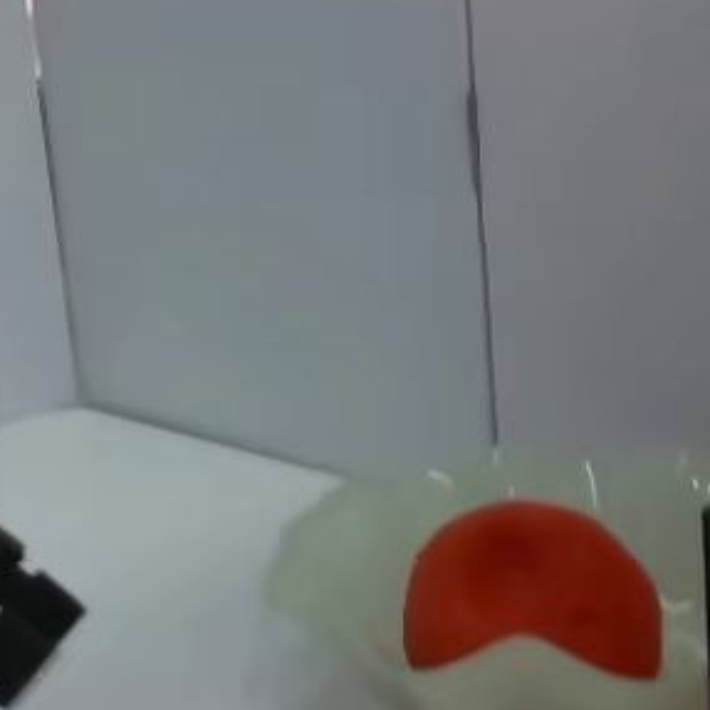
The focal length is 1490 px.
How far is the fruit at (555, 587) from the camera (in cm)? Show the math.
True size ≈ 8.1 cm
Edge pixels: (411, 580), (655, 593)
Size in the image = √((655 − 411)² + (593 − 580)²) = 244 px
Distance from the camera = focal length × true size / size in the image = 1490 × 8.1 / 244 = 49.5 cm
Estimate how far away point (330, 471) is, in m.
0.821
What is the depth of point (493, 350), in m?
0.698
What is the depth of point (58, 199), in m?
1.006
